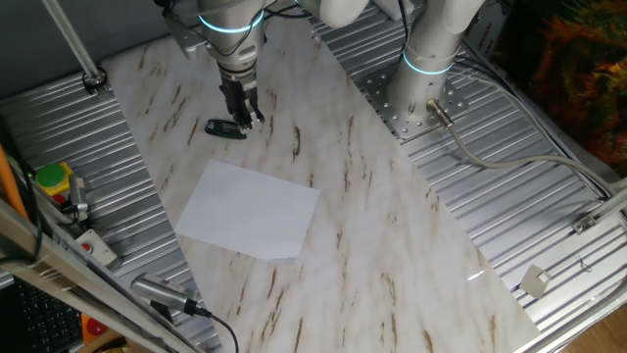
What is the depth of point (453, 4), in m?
0.886
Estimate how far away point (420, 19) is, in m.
0.993
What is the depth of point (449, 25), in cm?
94.6
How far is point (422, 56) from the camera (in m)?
1.046
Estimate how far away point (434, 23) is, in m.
0.961
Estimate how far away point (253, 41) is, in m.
0.718
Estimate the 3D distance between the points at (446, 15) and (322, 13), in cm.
39.2
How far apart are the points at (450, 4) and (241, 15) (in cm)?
45.1
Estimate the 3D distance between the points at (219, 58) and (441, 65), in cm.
56.5
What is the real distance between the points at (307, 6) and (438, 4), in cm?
37.9
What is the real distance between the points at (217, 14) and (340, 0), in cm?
17.9
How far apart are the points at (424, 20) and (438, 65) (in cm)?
12.4
